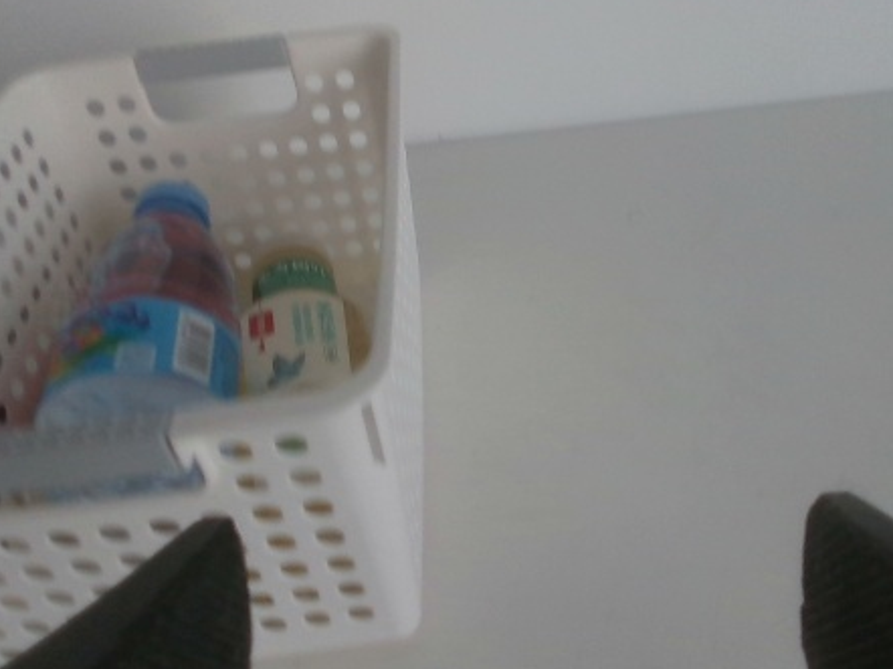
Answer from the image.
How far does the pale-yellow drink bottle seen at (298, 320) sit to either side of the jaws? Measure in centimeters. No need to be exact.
That's 9 cm to the left.
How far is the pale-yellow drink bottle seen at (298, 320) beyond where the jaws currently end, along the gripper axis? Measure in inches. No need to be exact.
Roughly 10 in.
